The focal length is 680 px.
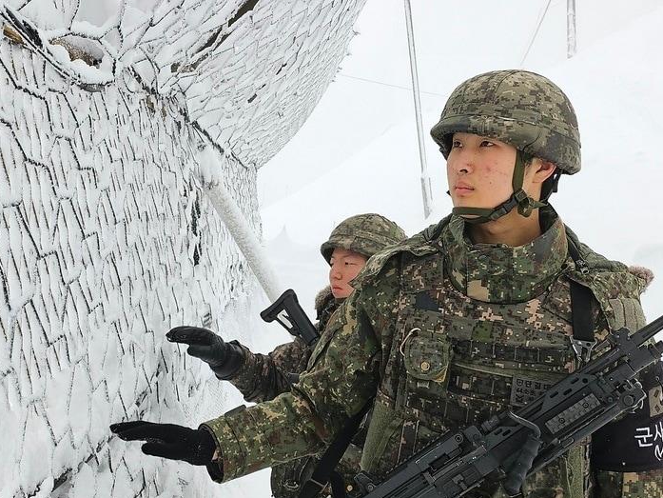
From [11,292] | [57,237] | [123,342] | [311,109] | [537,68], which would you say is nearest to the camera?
[11,292]

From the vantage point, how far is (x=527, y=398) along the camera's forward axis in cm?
140

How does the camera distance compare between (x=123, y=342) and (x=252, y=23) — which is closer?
(x=123, y=342)

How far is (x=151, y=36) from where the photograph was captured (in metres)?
1.60

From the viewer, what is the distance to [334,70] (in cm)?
548

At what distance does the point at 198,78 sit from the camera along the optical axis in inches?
91.2

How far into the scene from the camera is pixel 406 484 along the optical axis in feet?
4.63

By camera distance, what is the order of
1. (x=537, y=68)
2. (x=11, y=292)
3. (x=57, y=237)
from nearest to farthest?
(x=11, y=292), (x=57, y=237), (x=537, y=68)

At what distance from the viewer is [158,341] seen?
6.69 ft

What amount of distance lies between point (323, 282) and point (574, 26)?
717cm

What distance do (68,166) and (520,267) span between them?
926mm

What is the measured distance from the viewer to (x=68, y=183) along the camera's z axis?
1.32 m

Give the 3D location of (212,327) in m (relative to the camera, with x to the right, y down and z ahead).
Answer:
(-0.54, 0.35, 3.07)

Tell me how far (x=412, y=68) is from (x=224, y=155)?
11.8 ft

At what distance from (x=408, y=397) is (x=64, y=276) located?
0.74 m

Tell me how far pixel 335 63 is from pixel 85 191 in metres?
3.90

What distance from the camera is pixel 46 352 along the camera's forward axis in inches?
46.9

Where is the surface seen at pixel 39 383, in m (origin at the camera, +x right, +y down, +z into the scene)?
(-0.51, 0.23, 1.15)

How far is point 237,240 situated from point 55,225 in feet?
5.18

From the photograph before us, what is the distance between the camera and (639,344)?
4.47ft

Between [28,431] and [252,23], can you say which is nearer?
[28,431]

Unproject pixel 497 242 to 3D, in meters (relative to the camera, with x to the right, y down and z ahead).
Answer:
(0.34, -0.02, 1.51)

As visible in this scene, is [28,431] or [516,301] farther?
[516,301]
